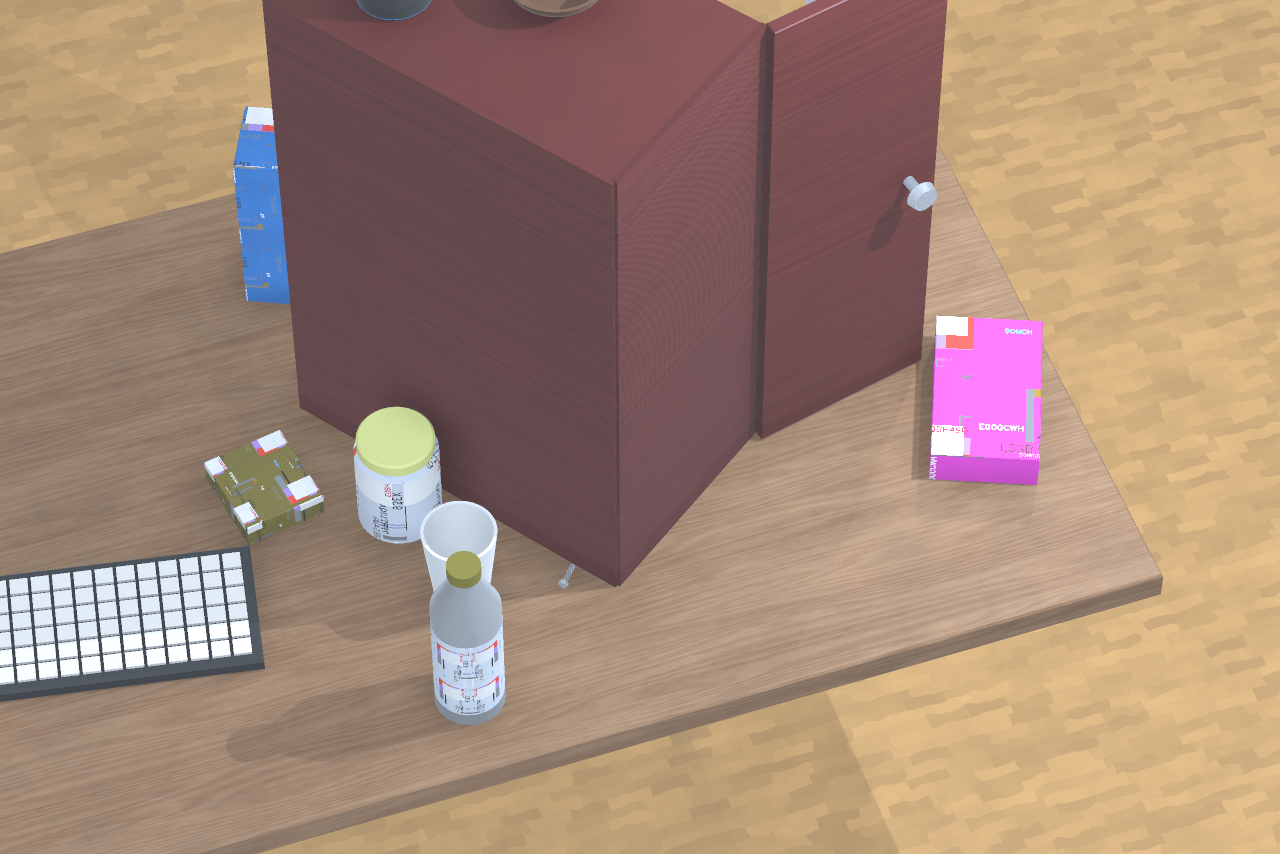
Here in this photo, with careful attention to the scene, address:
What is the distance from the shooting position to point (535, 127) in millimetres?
3794

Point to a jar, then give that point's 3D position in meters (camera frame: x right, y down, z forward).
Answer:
[396, 473], at (-0.215, 0.041, 4.129)

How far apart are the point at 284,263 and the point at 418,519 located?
1.017 ft

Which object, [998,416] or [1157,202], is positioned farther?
[1157,202]

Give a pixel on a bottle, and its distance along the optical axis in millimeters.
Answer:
[467, 643], 3994 millimeters

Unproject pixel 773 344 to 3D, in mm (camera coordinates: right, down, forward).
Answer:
(119, -74, 4183)

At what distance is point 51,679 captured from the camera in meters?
4.10

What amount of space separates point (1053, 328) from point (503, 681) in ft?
4.37

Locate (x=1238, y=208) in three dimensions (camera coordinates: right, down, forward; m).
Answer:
(0.683, -0.249, 5.339)

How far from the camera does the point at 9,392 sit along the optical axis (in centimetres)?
432.1

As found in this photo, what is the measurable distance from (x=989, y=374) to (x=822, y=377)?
0.15 m

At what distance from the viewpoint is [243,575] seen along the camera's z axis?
417.3cm

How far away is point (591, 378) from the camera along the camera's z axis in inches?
156.31

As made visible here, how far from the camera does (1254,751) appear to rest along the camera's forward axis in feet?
15.99

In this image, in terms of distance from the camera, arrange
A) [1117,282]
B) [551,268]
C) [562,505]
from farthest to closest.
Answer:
[1117,282]
[562,505]
[551,268]

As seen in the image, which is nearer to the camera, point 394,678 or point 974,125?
point 394,678

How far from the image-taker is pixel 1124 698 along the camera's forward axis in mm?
4916

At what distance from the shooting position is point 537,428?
160.59 inches

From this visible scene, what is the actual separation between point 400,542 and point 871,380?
467 millimetres
